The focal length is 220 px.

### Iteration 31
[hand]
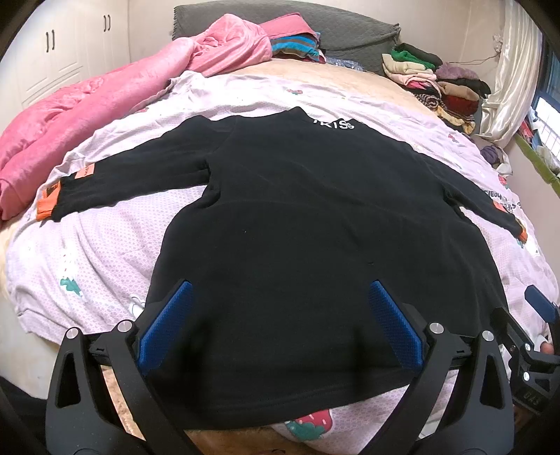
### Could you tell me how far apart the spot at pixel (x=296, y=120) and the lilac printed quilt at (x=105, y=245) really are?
14.2 inches.

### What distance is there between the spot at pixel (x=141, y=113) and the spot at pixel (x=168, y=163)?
13.0 inches.

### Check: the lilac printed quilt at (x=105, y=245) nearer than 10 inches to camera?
Yes.

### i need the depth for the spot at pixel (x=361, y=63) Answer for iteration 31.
58.8 inches.


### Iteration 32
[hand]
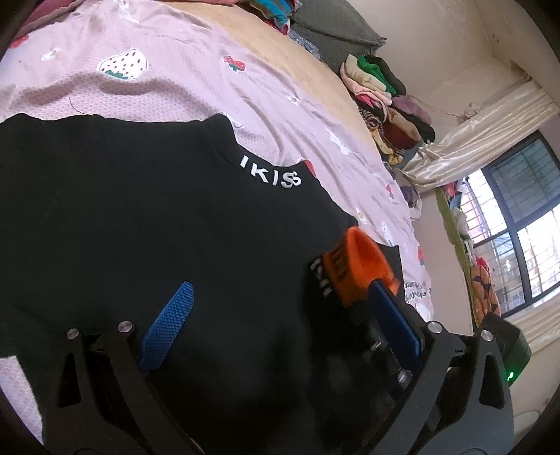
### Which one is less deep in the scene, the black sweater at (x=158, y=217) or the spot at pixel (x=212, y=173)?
The black sweater at (x=158, y=217).

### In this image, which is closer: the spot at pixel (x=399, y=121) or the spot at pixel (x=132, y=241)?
The spot at pixel (x=132, y=241).

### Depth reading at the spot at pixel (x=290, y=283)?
7.3 inches.


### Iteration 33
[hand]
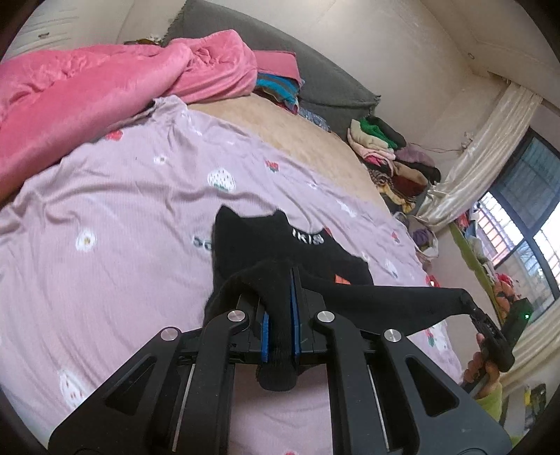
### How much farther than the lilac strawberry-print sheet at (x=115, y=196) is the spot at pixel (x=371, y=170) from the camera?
56.5 inches.

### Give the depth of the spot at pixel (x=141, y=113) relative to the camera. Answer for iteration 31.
16.6 inches.

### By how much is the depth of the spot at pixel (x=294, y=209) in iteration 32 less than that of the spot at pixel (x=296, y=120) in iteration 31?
5.2 inches.


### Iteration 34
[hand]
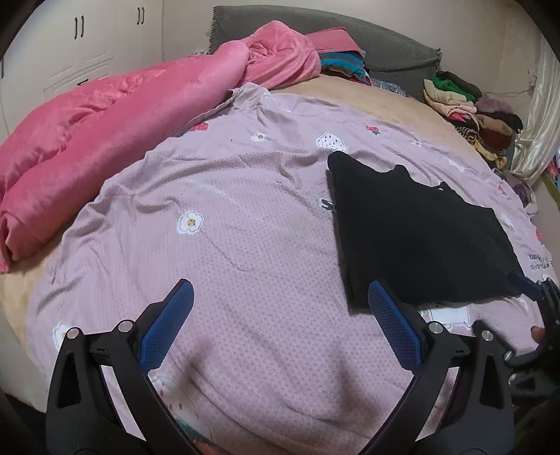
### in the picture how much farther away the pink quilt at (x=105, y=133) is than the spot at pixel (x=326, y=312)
2.6 inches.

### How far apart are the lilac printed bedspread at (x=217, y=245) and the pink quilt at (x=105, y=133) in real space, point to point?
11.3 inches.


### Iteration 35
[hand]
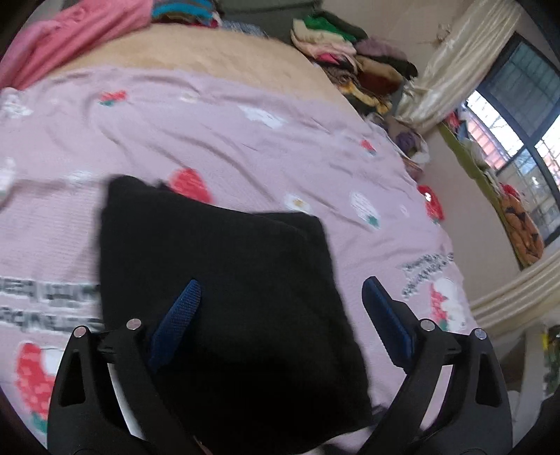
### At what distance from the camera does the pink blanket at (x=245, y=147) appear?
11.7 inches.

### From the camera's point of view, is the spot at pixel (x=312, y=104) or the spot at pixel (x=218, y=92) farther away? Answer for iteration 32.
The spot at pixel (x=312, y=104).

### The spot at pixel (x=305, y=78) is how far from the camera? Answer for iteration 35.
29.3 inches.

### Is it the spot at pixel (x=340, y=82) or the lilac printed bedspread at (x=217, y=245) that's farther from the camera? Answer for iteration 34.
The spot at pixel (x=340, y=82).

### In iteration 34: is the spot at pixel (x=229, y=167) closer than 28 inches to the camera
Yes.

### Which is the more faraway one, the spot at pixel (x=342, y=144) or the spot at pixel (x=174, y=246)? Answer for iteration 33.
The spot at pixel (x=342, y=144).

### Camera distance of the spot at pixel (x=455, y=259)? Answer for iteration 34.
8.6 inches.

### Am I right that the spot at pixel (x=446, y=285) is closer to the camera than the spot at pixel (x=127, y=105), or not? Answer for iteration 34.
Yes.

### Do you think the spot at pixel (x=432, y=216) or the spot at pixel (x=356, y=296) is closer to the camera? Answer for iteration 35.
The spot at pixel (x=356, y=296).

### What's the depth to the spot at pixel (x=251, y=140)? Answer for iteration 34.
15.7 inches.

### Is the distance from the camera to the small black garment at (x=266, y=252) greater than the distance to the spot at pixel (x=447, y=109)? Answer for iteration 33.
No.

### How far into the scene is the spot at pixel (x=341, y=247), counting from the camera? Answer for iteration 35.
10.9 inches.

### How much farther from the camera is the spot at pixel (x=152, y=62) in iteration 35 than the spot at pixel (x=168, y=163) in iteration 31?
4.9 inches.

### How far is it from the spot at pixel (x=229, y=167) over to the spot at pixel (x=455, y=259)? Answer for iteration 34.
13.7 inches.

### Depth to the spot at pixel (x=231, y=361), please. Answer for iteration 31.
4.6 inches.

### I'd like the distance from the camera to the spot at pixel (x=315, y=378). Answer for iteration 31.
4.6 inches.

